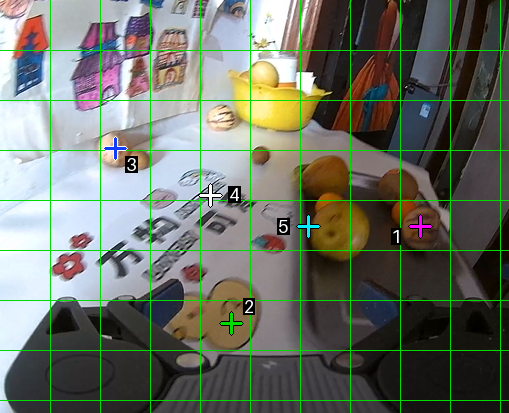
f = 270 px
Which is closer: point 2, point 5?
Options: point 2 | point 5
point 2
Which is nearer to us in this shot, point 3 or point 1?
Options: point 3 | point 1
point 1
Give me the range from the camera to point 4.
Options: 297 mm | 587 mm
297 mm
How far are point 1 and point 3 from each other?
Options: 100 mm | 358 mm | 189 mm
358 mm
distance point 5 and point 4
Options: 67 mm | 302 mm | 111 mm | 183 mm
111 mm
